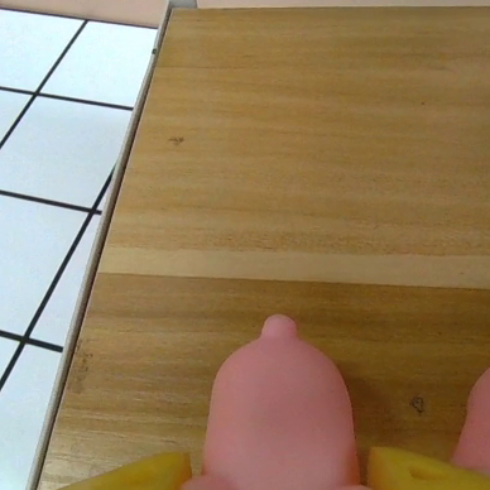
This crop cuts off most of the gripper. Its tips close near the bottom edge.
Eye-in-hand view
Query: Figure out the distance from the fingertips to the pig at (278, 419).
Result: 0.6 in
